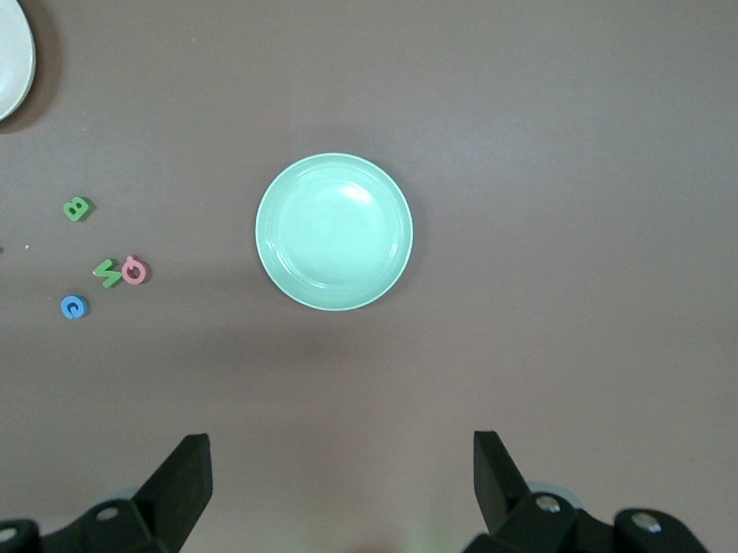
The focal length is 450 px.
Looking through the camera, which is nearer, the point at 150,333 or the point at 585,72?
the point at 585,72

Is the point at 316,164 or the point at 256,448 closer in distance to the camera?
the point at 316,164

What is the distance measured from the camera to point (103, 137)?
1.873ft

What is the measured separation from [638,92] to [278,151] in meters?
0.456

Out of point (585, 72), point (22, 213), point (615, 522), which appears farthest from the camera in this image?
point (22, 213)

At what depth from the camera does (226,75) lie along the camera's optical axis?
55.6 cm

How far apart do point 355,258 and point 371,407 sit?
8.30 inches

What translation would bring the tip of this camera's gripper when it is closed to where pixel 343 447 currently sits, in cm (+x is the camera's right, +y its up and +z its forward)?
(-3.0, -18.2, 47.1)

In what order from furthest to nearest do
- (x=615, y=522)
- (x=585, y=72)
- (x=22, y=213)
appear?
(x=22, y=213), (x=585, y=72), (x=615, y=522)

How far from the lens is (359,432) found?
2.070ft

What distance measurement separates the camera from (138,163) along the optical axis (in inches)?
22.67

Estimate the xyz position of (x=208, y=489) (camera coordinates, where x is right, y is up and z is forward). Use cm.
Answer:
(-5.4, -6.9, 14.5)

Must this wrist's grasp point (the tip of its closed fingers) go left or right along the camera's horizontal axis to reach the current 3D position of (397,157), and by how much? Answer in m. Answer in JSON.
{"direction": "right", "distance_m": 0.043}

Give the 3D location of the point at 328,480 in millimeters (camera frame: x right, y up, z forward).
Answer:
(-63, -294, 645)

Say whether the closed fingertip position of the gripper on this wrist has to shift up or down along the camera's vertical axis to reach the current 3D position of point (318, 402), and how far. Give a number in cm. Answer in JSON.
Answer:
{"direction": "down", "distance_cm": 11.4}

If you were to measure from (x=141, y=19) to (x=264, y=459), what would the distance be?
23.80 inches

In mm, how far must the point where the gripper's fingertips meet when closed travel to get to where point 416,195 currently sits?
449

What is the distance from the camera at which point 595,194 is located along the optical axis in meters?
0.569

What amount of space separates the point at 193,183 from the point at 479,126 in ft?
1.227

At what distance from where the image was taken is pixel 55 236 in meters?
0.594

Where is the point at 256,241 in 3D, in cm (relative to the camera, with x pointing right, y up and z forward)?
(-14.4, 4.6, 56.0)

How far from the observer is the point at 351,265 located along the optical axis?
1.931 feet

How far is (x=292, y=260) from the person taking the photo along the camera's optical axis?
23.13 inches

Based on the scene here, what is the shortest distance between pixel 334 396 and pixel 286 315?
13.3cm

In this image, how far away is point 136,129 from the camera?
56.8 cm

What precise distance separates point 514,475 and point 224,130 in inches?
21.96
